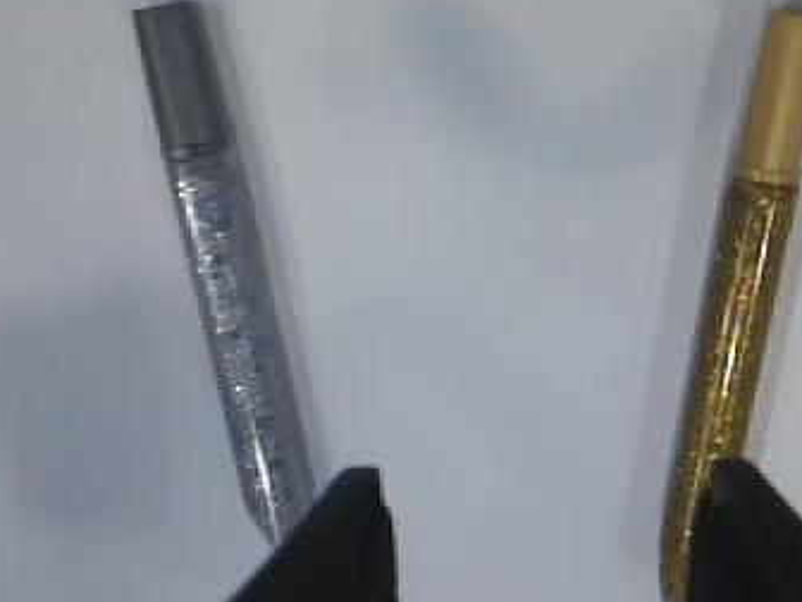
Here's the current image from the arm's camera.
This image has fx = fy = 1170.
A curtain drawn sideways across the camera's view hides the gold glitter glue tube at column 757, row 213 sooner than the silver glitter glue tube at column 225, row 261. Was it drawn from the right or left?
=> right
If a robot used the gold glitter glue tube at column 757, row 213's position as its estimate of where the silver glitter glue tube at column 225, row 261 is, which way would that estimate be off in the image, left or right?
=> right
